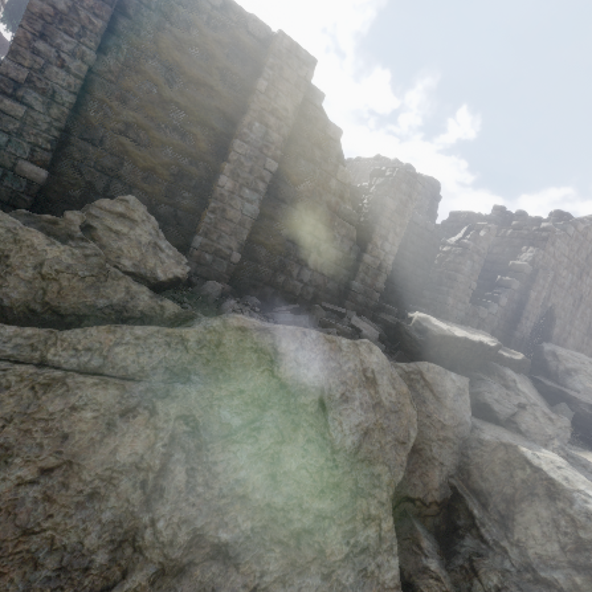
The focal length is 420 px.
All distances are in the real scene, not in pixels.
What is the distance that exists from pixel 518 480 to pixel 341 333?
514 centimetres

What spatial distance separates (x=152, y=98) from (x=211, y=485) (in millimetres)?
8409

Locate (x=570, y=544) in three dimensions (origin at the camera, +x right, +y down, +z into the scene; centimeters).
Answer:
(517, 467, 793)

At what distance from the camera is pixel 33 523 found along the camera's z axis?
18.2 ft

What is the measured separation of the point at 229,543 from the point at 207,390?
226 centimetres

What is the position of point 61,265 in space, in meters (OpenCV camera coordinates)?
(-3.99, -0.54, 7.37)

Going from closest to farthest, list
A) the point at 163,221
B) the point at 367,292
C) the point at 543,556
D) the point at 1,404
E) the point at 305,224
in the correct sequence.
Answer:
the point at 1,404
the point at 543,556
the point at 163,221
the point at 305,224
the point at 367,292

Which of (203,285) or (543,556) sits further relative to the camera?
(203,285)

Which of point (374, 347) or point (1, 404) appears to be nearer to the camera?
point (1, 404)

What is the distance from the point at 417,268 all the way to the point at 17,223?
1902 centimetres

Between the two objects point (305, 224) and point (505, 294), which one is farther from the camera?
point (505, 294)

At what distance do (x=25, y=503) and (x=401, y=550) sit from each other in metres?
6.33

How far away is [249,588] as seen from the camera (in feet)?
20.6

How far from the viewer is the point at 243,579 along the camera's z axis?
629 cm

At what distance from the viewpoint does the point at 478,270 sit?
16.8 meters

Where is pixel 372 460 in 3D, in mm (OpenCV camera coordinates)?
(1441, 3029, 7897)

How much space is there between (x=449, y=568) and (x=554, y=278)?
670 inches

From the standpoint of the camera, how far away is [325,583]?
22.0 feet

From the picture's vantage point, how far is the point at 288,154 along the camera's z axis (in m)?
11.8

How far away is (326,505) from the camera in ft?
23.8

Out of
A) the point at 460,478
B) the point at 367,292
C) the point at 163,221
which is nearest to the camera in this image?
the point at 460,478

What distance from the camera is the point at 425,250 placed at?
22.6m

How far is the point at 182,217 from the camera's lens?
10783mm
